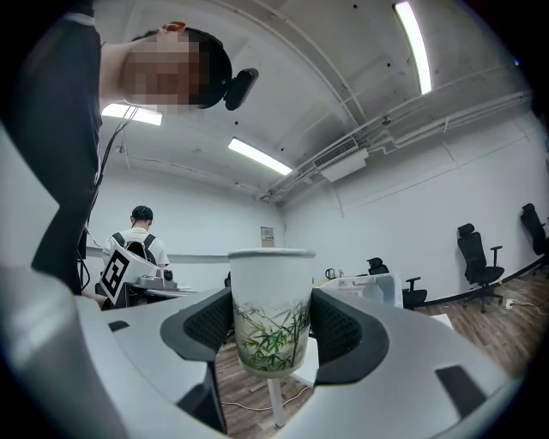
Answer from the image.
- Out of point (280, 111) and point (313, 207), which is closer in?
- Point (280, 111)
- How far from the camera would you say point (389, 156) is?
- 2.12 m
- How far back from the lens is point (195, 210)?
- 2.46 m
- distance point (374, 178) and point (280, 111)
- 2.38 m
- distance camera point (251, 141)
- 2.36 m
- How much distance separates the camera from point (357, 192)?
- 2.65 m
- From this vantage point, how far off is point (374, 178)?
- 2.38 m
